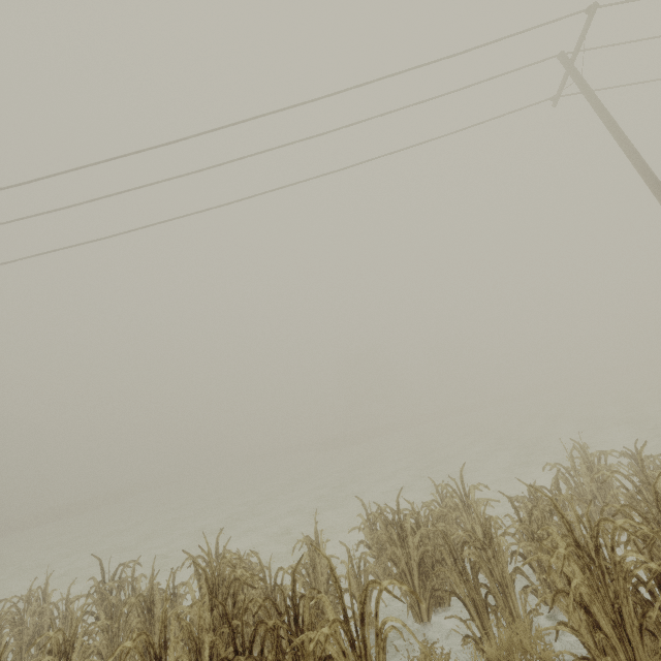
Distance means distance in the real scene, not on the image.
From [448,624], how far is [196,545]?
44.4 ft

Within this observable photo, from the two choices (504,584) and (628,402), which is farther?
(628,402)

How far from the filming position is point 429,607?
5129 mm

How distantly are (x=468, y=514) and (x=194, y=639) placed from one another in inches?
197

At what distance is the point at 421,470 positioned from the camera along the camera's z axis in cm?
1978

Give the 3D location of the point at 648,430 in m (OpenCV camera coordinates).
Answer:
(14.67, 4.60, 15.27)

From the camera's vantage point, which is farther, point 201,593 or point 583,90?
point 583,90

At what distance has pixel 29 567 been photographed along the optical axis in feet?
64.2

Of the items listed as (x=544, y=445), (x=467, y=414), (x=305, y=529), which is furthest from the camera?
(x=467, y=414)

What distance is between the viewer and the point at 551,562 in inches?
106

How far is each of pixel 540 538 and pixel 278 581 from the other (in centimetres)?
700

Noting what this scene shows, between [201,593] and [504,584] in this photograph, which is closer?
[504,584]

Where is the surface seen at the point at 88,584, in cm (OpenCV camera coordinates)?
(-962, 1008, 1313)

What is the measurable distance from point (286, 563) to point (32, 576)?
54.8 feet

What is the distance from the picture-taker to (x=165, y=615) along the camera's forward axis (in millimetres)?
3100

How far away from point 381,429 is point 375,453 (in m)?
21.3

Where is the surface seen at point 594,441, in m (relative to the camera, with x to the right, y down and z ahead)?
(12.67, 5.33, 15.87)

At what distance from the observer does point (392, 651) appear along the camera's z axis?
198 inches

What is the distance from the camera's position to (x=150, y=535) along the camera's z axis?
67.5 ft

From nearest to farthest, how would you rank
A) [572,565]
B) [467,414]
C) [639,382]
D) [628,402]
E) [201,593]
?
1. [572,565]
2. [201,593]
3. [628,402]
4. [639,382]
5. [467,414]

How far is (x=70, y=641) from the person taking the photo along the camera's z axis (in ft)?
12.8

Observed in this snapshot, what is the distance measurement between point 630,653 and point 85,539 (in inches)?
1301
